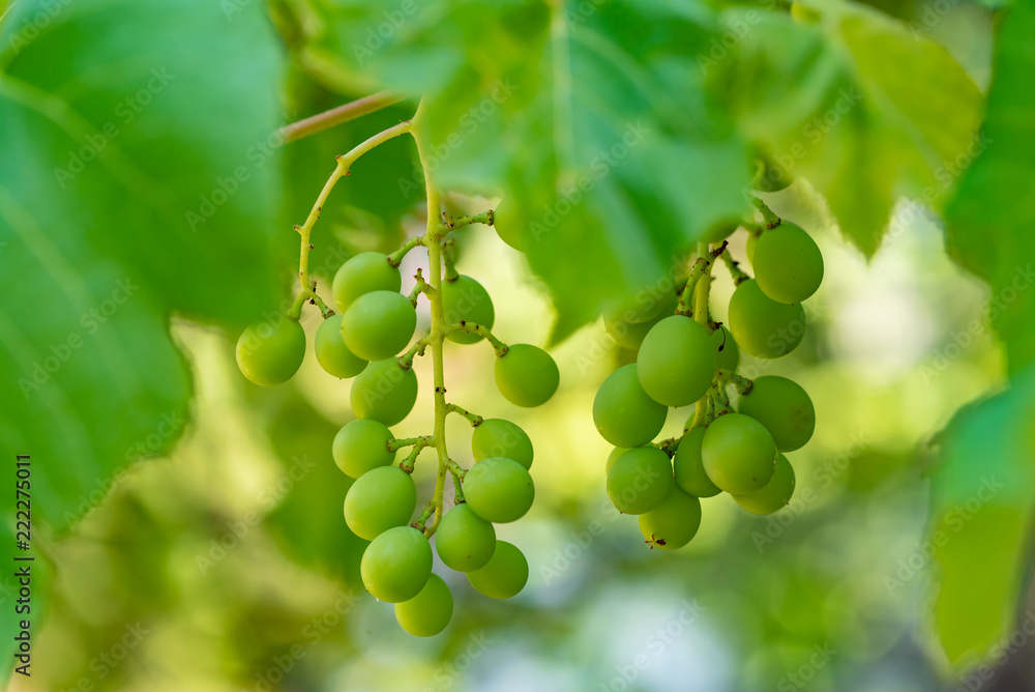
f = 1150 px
Does the camera see the point at (762, 91) at a greater distance than the grape cluster seen at (389, 401)? Answer yes or no. no
What is the distance between the camera and the point at (515, 97), in meters? Answer in a sentence. The point at (515, 97) has a depth from the camera of 0.157 m.
From where this photo was taken, how far away is the point at (699, 211), in meters? Answer in a sentence. By my estimate, the point at (699, 211) is 0.152 m from the camera.
Compared with the green grape seen at (676, 362), is the point at (127, 167) closer to the camera? Answer yes or no. yes
camera to the grape stem seen at (319, 207) distance pls
Report lengths in meters. Answer in a sentence. The depth of the grape stem seen at (319, 207) is 0.210 m.
need distance the grape stem seen at (319, 207) to the green grape seen at (676, 362)
Report lengths in meters. Answer in a sentence. A straight line from the grape stem seen at (319, 207) to the green grape seen at (676, 362) would be 0.072 m long.
